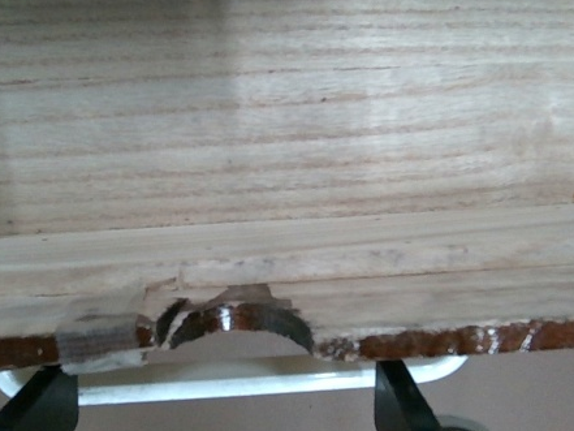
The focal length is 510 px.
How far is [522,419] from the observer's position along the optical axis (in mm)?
360

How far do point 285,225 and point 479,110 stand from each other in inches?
3.28

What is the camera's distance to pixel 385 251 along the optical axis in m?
0.160

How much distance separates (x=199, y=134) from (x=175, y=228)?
3.6cm

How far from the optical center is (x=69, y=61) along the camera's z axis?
0.561 ft

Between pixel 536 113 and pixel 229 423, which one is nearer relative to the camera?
pixel 536 113

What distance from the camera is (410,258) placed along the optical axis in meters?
0.160

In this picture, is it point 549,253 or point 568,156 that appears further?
point 568,156

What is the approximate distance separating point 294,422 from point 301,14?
270 mm

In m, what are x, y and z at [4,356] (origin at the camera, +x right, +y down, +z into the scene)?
(-0.072, 0.036, 0.125)

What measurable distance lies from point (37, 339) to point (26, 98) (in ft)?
0.302

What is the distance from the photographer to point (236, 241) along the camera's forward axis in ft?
0.560

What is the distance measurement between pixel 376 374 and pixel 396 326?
0.023 meters

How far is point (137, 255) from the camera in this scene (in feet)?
0.524

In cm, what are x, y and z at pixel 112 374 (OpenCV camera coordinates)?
(-6.0, 5.4, 17.1)

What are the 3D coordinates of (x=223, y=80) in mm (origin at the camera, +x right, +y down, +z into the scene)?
(-23, -48, 177)

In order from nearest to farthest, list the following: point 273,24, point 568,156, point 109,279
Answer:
1. point 109,279
2. point 273,24
3. point 568,156

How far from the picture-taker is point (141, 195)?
0.605ft

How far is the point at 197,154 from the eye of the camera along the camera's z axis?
18.3 cm

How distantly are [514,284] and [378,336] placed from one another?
0.050 meters

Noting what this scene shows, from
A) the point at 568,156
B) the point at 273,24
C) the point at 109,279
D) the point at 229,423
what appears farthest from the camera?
the point at 229,423

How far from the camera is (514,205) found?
0.647 ft

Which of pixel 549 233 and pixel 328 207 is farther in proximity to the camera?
pixel 328 207
